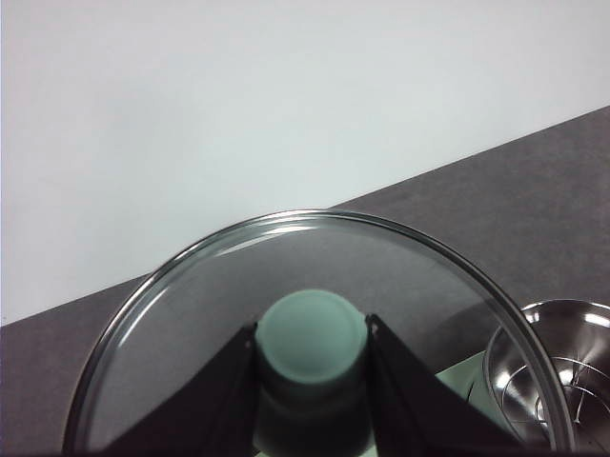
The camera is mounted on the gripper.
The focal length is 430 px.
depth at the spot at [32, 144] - 44.3cm
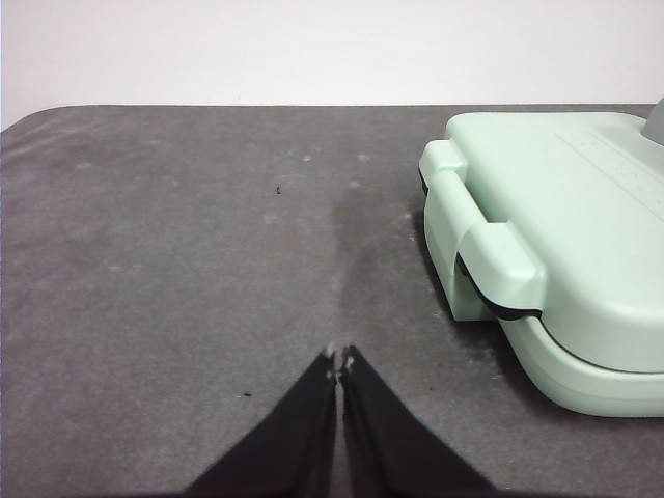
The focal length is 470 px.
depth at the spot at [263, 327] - 31.1cm
